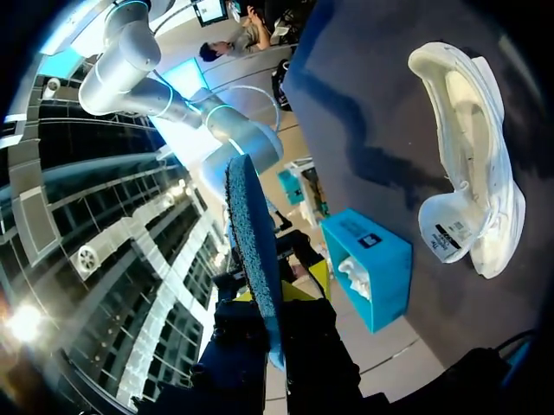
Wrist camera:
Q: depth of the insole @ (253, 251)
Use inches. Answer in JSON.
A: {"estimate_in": 2.6}
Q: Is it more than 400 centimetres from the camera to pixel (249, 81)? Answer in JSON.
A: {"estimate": false}
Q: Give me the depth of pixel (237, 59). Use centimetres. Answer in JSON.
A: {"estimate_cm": 129.5}
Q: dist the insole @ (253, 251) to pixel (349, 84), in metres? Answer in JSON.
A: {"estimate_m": 0.460}
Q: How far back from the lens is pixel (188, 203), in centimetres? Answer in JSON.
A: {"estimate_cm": 622.9}
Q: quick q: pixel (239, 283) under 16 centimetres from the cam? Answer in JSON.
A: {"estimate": false}
